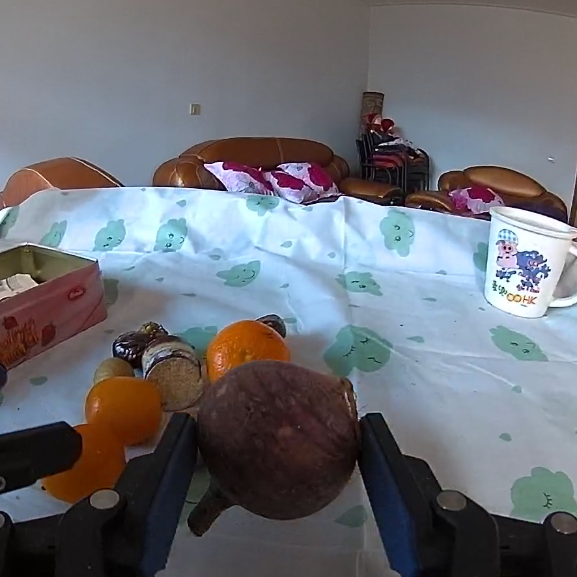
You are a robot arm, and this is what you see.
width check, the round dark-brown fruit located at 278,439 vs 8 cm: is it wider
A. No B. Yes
A
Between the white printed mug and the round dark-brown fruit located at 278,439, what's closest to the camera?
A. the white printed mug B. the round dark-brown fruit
B
